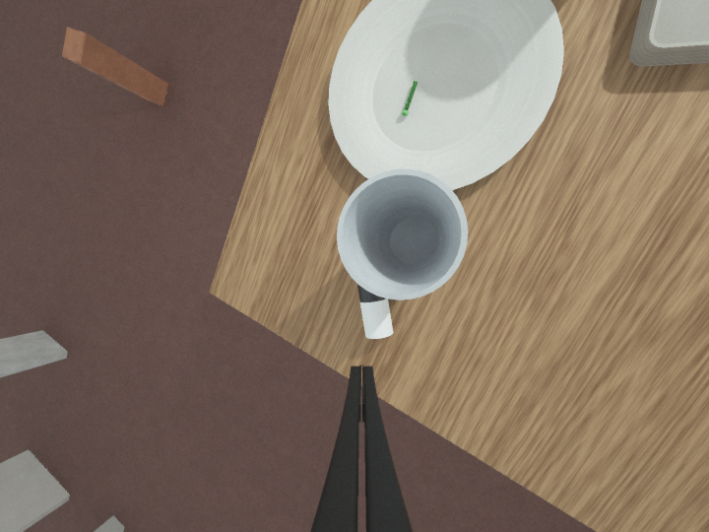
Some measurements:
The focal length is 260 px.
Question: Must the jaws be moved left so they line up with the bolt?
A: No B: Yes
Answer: A: No

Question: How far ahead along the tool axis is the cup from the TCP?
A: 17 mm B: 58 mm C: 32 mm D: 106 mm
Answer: D: 106 mm

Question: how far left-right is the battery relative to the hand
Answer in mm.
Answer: 12 mm to the right

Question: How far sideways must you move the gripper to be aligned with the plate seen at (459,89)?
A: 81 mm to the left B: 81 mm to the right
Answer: B: 81 mm to the right

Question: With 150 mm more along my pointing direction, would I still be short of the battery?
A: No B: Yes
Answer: A: No

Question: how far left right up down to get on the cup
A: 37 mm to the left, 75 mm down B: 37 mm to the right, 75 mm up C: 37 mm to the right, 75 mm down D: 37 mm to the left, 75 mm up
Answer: B: 37 mm to the right, 75 mm up

